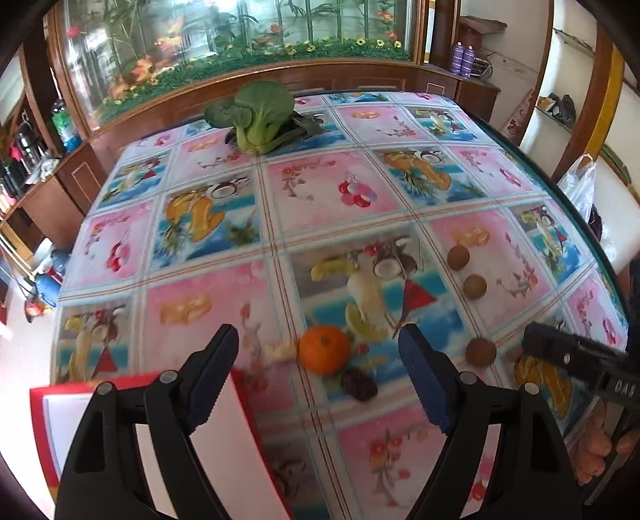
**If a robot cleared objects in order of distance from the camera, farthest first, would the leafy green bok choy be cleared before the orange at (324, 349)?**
Yes

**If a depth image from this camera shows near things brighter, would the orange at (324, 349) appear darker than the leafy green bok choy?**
No

